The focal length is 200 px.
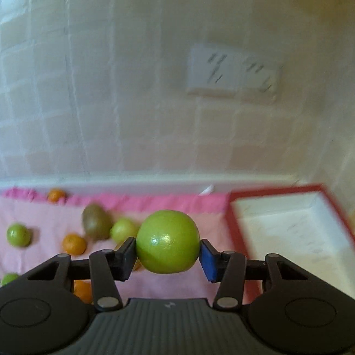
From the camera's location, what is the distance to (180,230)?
0.123 meters

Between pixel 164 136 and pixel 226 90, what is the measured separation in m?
0.147

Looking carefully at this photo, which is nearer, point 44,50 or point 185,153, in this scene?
point 44,50

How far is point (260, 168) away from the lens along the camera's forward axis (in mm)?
453

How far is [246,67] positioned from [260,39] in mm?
65

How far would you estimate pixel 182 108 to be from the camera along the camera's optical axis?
0.358 metres

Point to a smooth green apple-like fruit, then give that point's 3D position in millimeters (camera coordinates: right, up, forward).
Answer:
(168, 242), at (-5, -38, 117)

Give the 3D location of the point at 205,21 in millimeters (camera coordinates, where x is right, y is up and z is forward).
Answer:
(50, 259, 264)

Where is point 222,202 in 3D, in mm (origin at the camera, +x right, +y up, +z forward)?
(91, -51, 412)

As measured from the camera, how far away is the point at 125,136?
1.248ft

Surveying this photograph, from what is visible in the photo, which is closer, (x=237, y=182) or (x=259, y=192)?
(x=259, y=192)

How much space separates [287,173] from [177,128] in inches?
11.86

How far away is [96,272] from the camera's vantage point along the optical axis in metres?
0.071

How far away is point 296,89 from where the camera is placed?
1.117ft

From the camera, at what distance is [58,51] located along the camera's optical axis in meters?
0.262

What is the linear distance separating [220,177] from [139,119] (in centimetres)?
21.3

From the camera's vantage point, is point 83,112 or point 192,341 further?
point 83,112

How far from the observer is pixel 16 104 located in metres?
0.300
